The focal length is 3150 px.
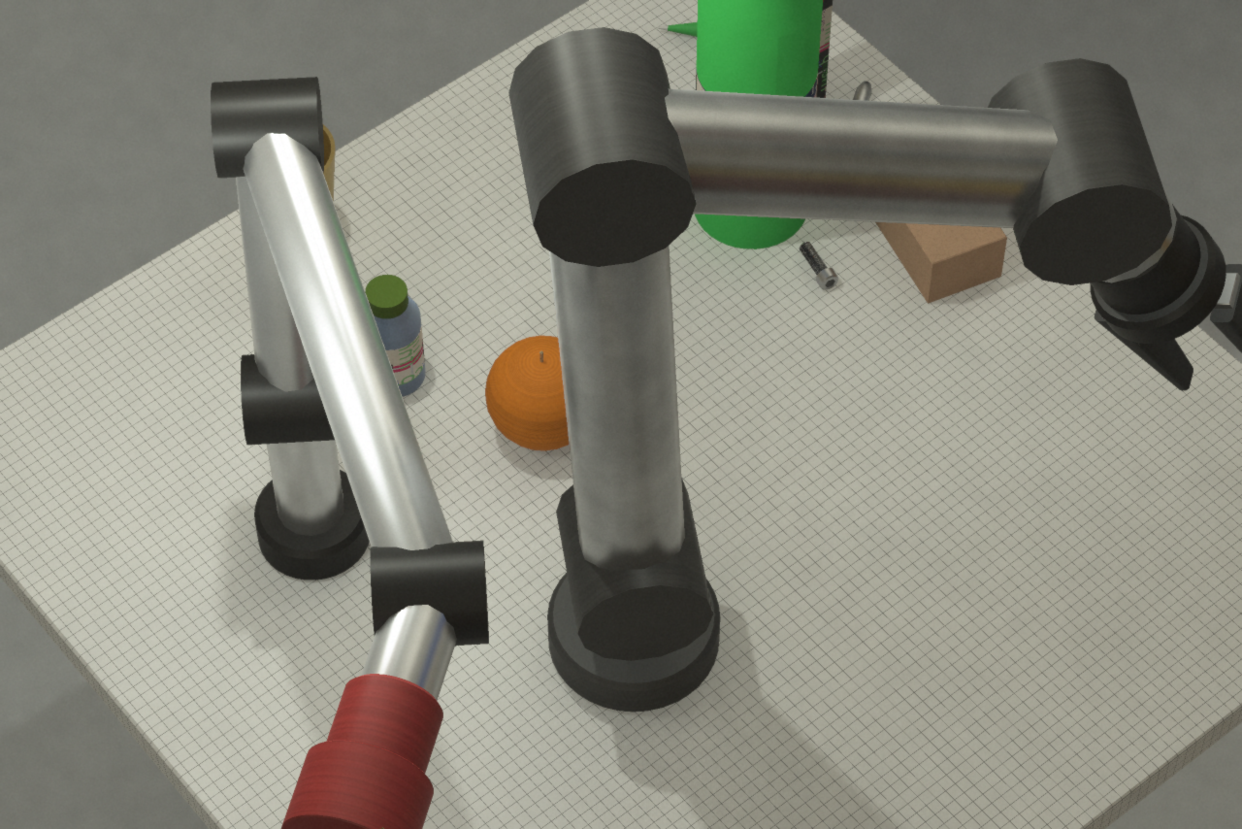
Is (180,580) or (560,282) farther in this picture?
(180,580)

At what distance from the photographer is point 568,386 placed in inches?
74.90

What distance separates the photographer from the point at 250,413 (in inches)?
81.11

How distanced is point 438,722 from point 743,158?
0.363m

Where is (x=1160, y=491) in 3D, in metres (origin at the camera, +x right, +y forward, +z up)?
(0.384, 2.244, -0.055)

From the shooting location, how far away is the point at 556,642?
2.133m

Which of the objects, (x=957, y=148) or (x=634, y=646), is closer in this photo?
(x=957, y=148)

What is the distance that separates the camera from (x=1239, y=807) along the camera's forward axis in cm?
280.5

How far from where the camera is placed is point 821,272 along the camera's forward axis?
2.343m

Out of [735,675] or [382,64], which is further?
[382,64]

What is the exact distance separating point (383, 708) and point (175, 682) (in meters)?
0.424

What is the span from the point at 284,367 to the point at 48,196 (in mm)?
1244

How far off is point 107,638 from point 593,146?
66.3 centimetres

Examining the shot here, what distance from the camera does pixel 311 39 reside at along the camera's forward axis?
131.87 inches

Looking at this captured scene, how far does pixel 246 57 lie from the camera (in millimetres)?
3334

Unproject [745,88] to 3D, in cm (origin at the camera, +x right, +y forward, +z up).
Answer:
(8.8, 223.0, 23.0)

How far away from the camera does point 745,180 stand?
1743mm

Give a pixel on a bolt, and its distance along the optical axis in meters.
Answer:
[819, 267], 2.349 meters
